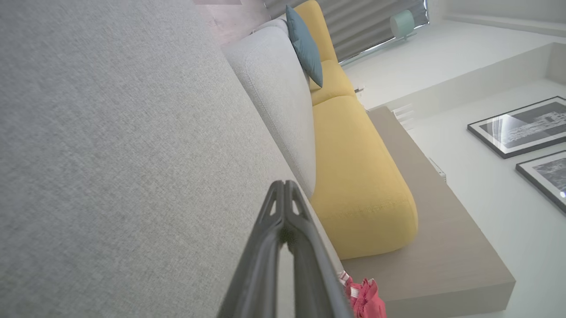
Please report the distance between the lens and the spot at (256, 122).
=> I'd say 40 centimeters.
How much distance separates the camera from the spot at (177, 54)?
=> Depth: 24 centimeters.
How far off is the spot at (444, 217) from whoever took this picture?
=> Estimated at 92 centimeters.
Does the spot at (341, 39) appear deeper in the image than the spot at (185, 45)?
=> yep
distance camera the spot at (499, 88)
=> Roughly 168 centimeters from the viewpoint.
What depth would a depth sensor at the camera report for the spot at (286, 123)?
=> I'd say 69 centimeters.
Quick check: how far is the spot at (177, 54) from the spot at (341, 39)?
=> It comes to 368 centimeters.
